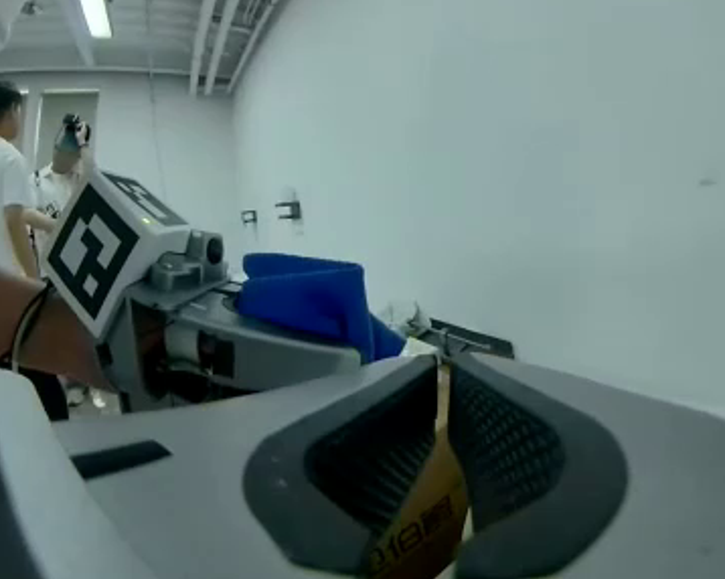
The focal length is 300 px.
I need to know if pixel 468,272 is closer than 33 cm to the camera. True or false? false
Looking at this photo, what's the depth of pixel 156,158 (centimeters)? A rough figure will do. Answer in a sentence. The camera is 335 cm from pixel 156,158.
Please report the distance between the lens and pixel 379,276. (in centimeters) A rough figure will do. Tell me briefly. About 116 cm from the camera.
